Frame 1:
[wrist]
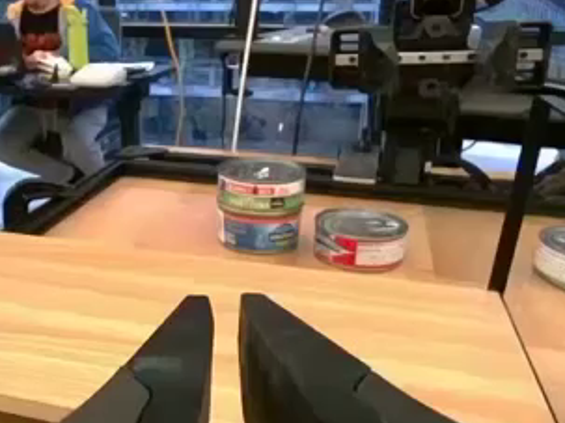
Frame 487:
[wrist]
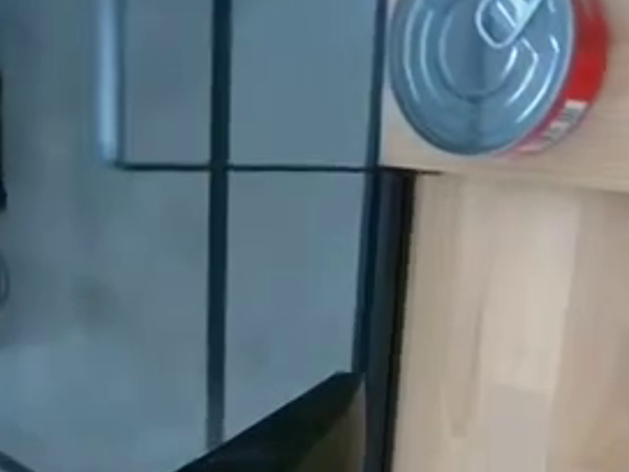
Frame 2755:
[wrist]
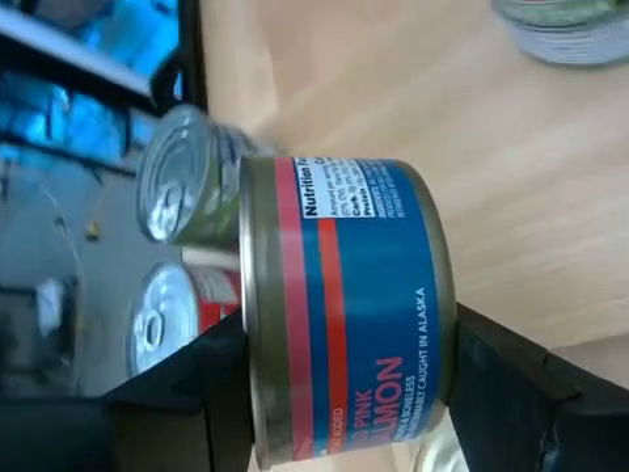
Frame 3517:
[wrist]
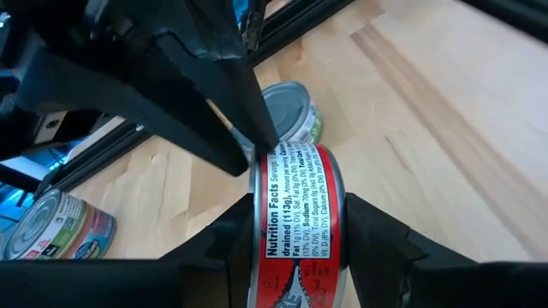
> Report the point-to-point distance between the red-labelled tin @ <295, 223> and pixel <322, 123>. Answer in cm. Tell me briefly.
Approximately 17.6 cm.
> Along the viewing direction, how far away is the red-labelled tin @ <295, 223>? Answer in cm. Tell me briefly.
About 9.2 cm.
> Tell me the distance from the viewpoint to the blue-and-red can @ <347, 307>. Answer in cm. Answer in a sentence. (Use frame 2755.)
The depth is 8.5 cm.
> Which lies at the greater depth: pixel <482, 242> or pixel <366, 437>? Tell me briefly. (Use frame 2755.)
Probably pixel <482, 242>.
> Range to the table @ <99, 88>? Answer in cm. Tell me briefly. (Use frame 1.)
Depth: 213.1 cm.
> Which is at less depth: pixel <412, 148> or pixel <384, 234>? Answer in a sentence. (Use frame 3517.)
Pixel <384, 234> sits closer.
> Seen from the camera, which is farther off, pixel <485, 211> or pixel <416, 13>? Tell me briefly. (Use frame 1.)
Pixel <485, 211>, I'd say.
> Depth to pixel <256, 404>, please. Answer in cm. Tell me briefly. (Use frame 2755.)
7.8 cm, roughly.
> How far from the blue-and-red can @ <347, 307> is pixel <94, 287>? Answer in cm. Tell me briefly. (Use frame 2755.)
About 289.9 cm, straight-line.
